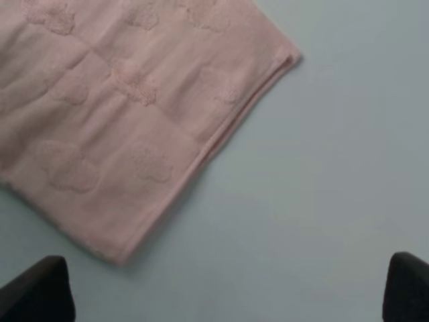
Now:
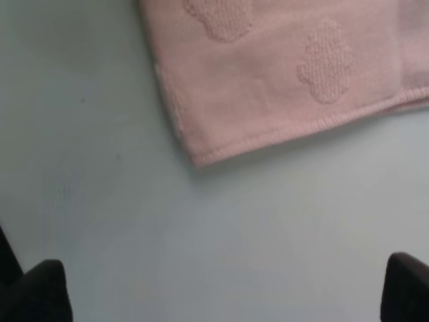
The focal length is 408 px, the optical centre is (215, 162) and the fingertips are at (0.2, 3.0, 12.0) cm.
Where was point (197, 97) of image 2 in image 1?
[94, 227]
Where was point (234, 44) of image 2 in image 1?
[96, 187]
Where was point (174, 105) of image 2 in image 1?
[83, 240]
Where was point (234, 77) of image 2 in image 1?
[108, 203]
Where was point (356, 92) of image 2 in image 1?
[178, 164]
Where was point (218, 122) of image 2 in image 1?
[116, 231]
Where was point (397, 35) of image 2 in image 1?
[176, 125]
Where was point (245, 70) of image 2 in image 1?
[112, 195]
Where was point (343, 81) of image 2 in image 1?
[167, 164]
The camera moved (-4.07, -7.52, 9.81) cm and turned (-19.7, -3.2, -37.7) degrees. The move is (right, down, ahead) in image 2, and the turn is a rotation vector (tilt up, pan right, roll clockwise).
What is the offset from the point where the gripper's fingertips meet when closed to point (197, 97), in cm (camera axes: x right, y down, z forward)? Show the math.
Same point in image 1: (94, 227)
Lens distortion: small
Corrected for the turn = (94, 227) rotated by (19.7, 3.2, 37.7) degrees = (144, 12)
Disparity in y = 12 - 97 = -85 px
Pixels from centre = 12 - 162 = -150 px
Depth = (focal length * move down - pixels from centre * move ahead) / disparity = (408 * (-7.52) - (-150) * 9.81) / (-85) = (-3068.16 - (-1471.5)) / (-85) = -1596.66 / (-85) = 18.8 cm
Right of the camera = (x - centre x) * depth / focal length = (197 - 215) * 18.8 / 408 = -0.8 cm
Down from the camera = (y - centre y) * depth / focal length = (97 - 162) * 18.8 / 408 = -3.0 cm
Offset = (right, down, depth) - fingertips = (-0.8, -3.0, 18.8) - (0.2, 3.0, 12.0) = (-1.0, -6.0, 6.8) cm
Between the fingers? no
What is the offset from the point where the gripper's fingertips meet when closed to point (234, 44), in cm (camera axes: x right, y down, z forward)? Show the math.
Same point in image 1: (96, 187)
Lens distortion: small
Corrected for the turn = (96, 187) rotated by (19.7, 3.2, 37.7) degrees = (168, -22)
Disparity in x = 168 - 234 = -66 px
Pixels from centre = 168 - 215 = -47 px
Depth = (focal length * move right - pixels from centre * move ahead) / disparity = (408 * (-4.07) - (-47) * 9.81) / (-66) = (-1660.56 - (-461.07)) / (-66) = -1199.49 / (-66) = 18.2 cm
Right of the camera = (x - centre x) * depth / focal length = (234 - 215) * 18.2 / 408 = 0.8 cm
Down from the camera = (y - centre y) * depth / focal length = (44 - 162) * 18.2 / 408 = -5.3 cm
Offset = (right, down, depth) - fingertips = (0.8, -5.3, 18.2) - (0.2, 3.0, 12.0) = (0.6, -8.3, 6.2) cm
Between the fingers? no
